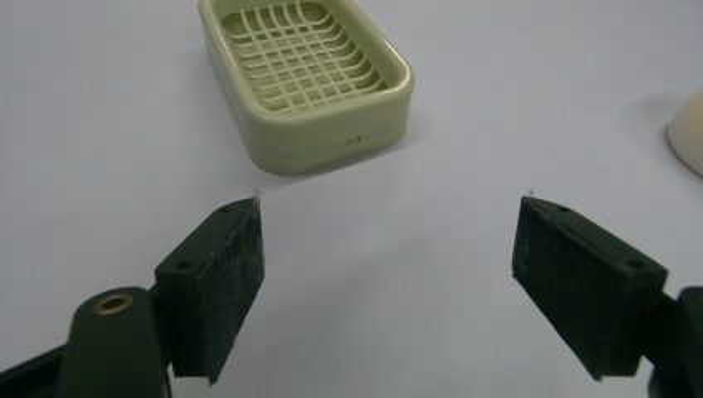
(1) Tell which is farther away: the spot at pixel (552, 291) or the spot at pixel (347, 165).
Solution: The spot at pixel (347, 165).
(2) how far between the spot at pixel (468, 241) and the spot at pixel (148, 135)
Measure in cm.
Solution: 16.5 centimeters.
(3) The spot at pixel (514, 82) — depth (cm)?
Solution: 23.1 centimeters.
